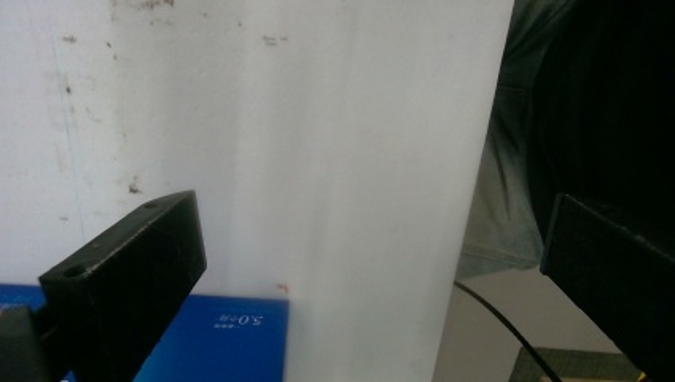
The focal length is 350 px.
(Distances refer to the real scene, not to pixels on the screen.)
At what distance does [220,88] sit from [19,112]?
0.134 metres

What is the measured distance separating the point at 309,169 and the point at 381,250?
0.090 m

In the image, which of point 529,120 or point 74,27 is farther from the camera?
point 529,120

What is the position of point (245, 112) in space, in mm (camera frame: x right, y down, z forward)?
(-64, -55, 241)

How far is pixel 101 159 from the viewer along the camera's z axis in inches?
9.55

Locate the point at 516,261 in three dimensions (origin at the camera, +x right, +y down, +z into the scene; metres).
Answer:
(0.207, 0.082, 0.399)

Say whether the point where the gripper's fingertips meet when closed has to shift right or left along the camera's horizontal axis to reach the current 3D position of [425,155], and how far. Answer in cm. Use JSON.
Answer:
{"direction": "right", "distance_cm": 5.7}

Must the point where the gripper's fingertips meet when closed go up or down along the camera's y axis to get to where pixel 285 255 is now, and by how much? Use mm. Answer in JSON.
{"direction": "down", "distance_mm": 44}

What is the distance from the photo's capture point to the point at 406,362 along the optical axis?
12.67 inches

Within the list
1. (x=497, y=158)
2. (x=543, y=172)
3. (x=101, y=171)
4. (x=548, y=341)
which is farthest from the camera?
(x=548, y=341)

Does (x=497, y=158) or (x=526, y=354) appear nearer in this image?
(x=497, y=158)

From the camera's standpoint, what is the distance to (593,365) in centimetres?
123.6

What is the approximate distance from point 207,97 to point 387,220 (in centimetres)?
16.0

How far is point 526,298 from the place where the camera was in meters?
1.121

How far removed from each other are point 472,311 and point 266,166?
43.04 inches

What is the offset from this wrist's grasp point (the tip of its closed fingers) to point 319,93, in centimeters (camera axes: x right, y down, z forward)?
(-2.3, -7.6, 12.7)

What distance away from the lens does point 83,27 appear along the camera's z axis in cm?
21.7

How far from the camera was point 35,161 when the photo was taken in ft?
0.786

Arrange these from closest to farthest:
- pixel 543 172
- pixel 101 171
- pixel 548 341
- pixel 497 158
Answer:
1. pixel 101 171
2. pixel 543 172
3. pixel 497 158
4. pixel 548 341

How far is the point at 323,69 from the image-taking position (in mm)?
236

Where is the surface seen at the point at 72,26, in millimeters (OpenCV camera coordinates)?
(-167, -104, 216)

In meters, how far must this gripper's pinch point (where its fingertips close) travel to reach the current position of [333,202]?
0.154

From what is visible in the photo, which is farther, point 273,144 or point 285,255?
point 285,255

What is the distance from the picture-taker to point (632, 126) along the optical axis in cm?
28.9

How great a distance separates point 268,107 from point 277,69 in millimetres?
26

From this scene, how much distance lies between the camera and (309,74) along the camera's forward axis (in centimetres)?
23.7

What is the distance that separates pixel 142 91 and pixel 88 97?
36mm
